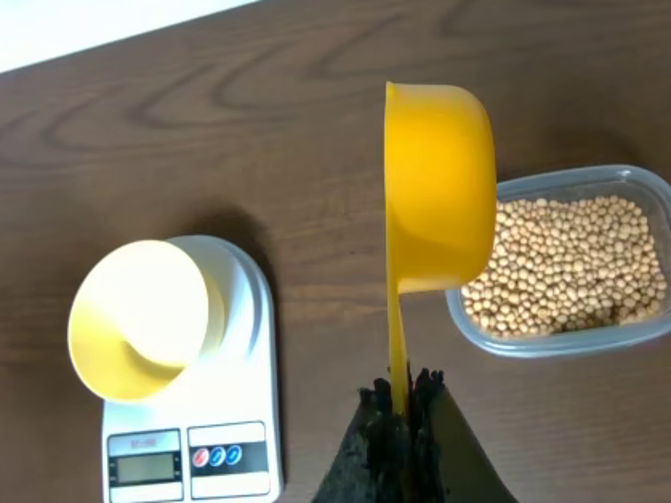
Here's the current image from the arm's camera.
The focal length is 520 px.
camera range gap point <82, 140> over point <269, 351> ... 15 cm
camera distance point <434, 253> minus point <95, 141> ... -47 cm
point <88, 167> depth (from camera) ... 57 cm
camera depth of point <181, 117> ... 55 cm
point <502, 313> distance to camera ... 34 cm
